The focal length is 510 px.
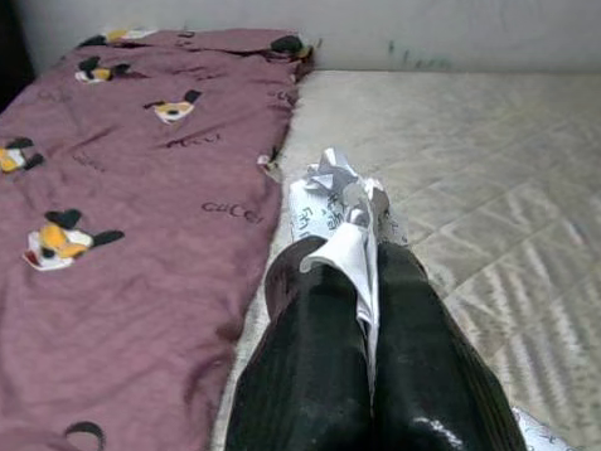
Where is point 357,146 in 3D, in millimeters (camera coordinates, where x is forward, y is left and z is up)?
(964, -105, 146)

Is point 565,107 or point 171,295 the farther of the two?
point 565,107

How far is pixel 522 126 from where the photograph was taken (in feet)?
3.40

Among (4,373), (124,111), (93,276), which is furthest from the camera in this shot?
(124,111)

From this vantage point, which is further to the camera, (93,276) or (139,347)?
(93,276)

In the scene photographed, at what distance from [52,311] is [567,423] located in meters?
0.56

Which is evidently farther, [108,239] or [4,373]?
[108,239]

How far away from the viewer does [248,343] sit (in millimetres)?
575

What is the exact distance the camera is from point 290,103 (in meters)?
1.10

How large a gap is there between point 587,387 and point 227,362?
373 millimetres

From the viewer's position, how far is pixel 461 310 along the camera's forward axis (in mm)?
610

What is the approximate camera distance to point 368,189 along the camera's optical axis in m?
0.10

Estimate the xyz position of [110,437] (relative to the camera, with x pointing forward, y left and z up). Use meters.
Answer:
(0.451, 0.169, -0.188)

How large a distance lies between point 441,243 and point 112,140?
2.010 feet

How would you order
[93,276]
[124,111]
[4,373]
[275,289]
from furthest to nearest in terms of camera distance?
[124,111] > [93,276] > [4,373] > [275,289]

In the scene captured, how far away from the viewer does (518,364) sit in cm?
54.3

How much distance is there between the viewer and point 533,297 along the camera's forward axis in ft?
2.06

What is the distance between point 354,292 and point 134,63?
125.6 cm

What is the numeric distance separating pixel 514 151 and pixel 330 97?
1.387 feet

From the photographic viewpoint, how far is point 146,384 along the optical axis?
19.33 inches

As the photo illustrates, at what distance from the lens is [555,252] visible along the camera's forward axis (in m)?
0.70

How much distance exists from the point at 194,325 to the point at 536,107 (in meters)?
0.91

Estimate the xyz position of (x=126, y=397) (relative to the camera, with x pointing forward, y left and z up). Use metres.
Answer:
(0.483, 0.165, -0.163)
